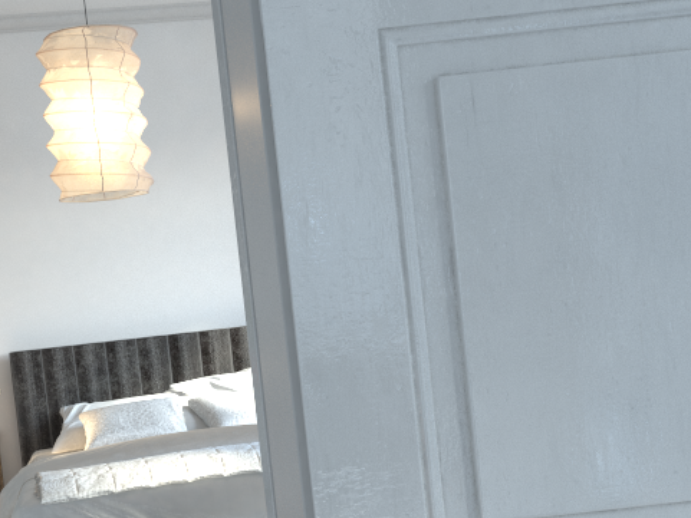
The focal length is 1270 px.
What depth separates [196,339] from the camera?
6.84 m

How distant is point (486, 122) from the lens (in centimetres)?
140

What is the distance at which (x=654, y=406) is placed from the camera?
1.41 m

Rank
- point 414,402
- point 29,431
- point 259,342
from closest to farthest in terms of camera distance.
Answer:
point 414,402 < point 259,342 < point 29,431

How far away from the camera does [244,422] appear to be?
6187mm

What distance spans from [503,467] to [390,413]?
0.14 metres

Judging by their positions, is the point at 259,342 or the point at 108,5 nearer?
the point at 259,342

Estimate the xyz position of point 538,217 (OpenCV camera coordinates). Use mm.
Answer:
(209, -44, 1405)

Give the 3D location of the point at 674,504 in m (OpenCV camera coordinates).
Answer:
(0.36, 0.27, 1.41)

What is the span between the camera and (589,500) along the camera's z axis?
1401mm

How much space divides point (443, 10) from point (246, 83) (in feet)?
0.89

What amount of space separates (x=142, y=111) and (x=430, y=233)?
5.77 metres

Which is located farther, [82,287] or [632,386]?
[82,287]

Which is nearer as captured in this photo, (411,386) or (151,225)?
(411,386)

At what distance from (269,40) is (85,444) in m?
5.15

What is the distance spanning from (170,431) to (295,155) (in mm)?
4842

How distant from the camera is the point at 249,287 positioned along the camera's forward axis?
1717mm

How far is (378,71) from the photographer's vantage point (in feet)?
4.59

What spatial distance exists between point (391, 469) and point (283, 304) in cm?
23

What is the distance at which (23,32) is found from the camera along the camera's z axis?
6.88 metres

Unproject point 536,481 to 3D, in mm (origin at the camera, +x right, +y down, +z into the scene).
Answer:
(210, 245, 1398)

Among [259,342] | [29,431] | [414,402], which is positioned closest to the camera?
[414,402]

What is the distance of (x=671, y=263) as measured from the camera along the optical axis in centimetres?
141
